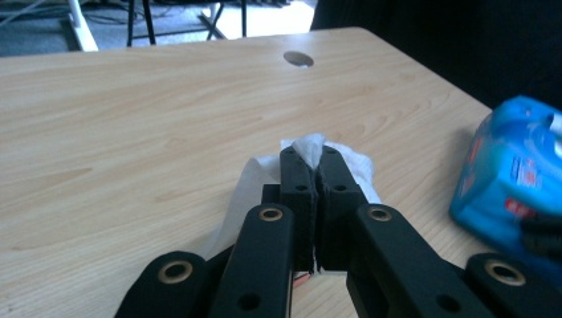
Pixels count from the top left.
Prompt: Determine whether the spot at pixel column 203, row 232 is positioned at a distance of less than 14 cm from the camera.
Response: No

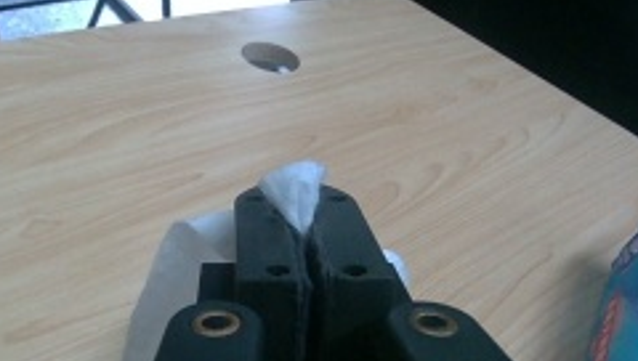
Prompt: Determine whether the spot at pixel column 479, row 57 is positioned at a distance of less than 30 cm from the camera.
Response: No

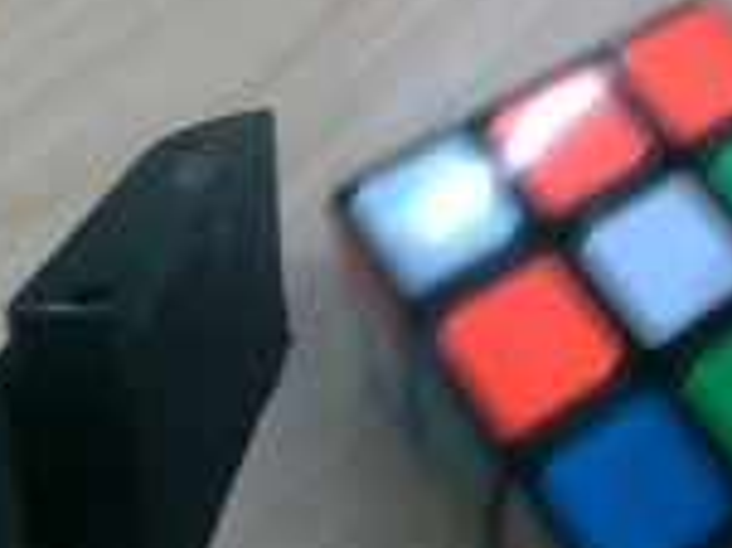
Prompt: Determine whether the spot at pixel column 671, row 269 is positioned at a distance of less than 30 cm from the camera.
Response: Yes

